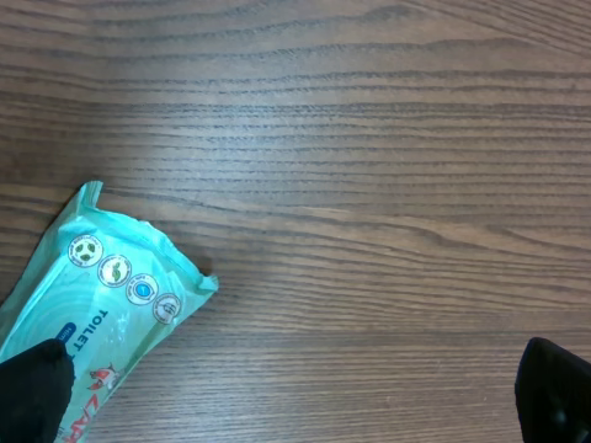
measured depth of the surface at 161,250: 182 millimetres
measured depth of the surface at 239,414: 226 millimetres
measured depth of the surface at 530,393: 90 millimetres
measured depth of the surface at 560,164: 290 millimetres
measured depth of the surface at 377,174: 238 millimetres
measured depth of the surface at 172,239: 200 millimetres
